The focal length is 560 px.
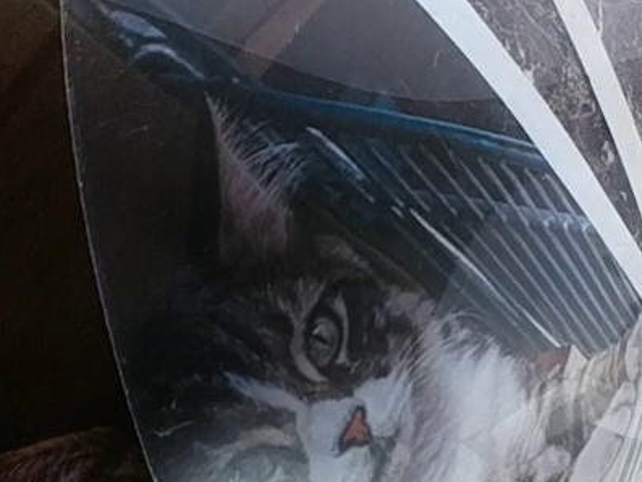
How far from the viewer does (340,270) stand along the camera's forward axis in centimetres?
12.4

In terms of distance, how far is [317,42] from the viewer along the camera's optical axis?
0.122 m

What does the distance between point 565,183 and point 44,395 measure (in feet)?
0.558

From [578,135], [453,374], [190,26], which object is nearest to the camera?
[190,26]

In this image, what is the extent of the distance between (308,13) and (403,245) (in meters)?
0.060

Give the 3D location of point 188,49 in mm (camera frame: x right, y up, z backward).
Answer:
(-27, 38, -104)

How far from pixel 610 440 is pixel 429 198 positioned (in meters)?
0.150

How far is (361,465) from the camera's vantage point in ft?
0.413

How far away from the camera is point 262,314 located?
0.113 meters

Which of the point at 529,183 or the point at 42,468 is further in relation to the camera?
the point at 529,183

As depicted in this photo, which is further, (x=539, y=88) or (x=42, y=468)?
(x=539, y=88)

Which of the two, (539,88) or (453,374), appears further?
(539,88)

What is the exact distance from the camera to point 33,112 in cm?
8.7

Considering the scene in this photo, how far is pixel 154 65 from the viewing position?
0.328 ft

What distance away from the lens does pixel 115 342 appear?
0.312ft

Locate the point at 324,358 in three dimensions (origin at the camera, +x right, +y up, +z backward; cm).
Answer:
(0.1, -2.6, -12.1)

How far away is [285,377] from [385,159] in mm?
57

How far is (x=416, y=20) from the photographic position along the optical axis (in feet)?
0.459

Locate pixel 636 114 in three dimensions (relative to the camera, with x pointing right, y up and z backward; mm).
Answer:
(145, 60, -223)

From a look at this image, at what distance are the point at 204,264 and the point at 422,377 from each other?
6.6cm

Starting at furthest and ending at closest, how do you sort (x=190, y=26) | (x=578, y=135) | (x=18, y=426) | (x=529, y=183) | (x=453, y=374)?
(x=578, y=135) > (x=529, y=183) > (x=453, y=374) > (x=190, y=26) > (x=18, y=426)

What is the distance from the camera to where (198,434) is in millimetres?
103

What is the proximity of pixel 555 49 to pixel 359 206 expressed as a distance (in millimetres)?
112
